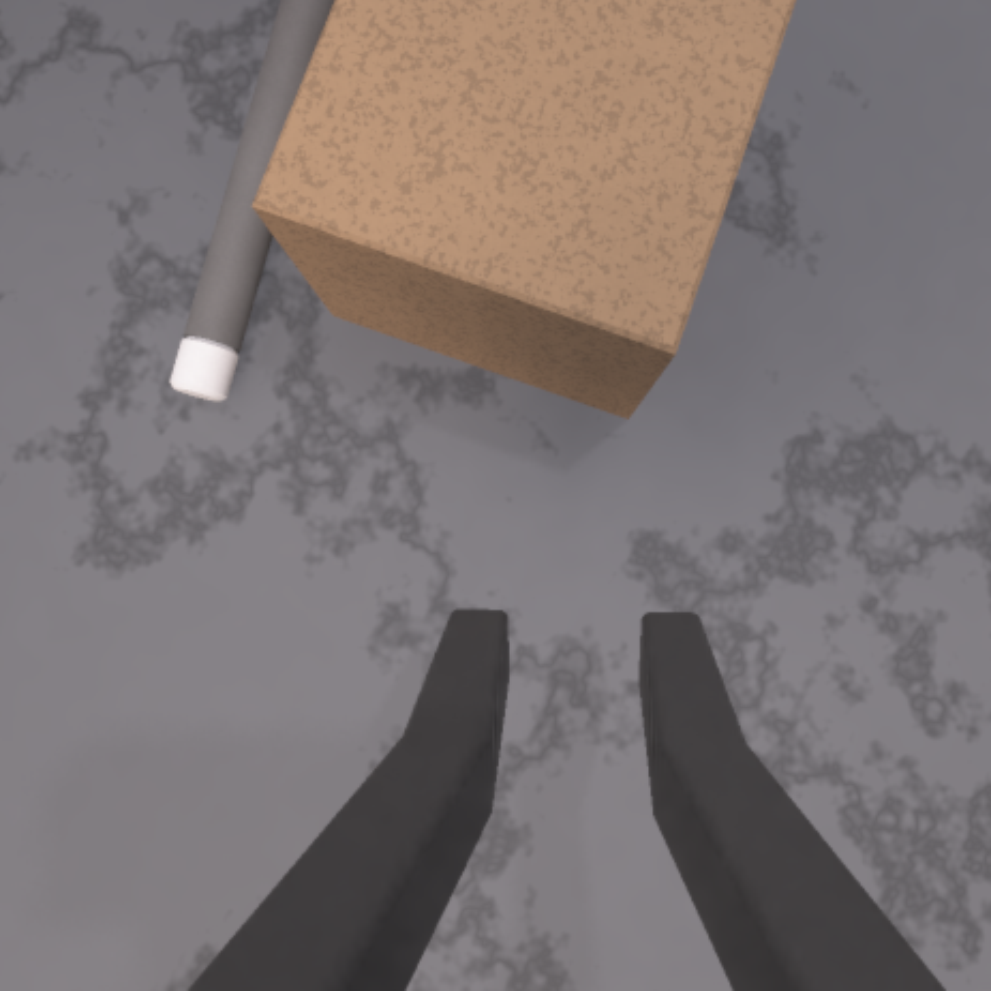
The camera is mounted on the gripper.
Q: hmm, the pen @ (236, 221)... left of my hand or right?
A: Left
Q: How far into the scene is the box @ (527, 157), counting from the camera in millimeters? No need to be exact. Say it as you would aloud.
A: One hundred twenty-seven millimetres
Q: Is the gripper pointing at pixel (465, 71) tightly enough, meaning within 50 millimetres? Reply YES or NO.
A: NO
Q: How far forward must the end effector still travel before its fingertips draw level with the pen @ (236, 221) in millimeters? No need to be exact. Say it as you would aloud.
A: Sixty millimetres
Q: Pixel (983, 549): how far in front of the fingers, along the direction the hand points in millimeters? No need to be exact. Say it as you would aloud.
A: Fifty millimetres
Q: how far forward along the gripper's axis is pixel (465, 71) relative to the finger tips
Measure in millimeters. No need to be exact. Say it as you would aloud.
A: Twenty-five millimetres
